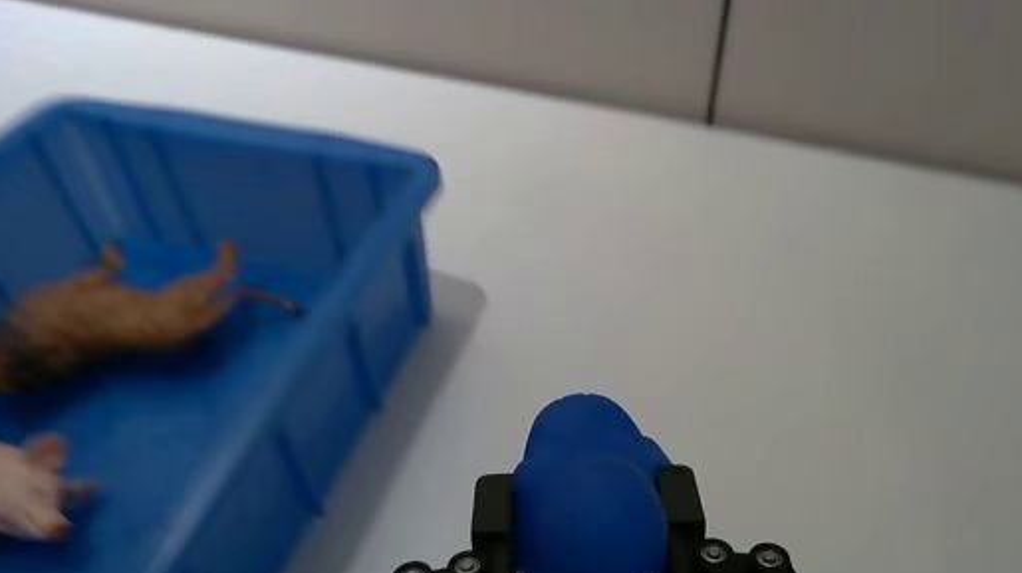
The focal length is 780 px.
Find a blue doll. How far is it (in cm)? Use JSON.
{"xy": [590, 524], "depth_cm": 15.3}
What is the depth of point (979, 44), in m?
0.372
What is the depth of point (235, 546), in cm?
21.8
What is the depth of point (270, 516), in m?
0.234
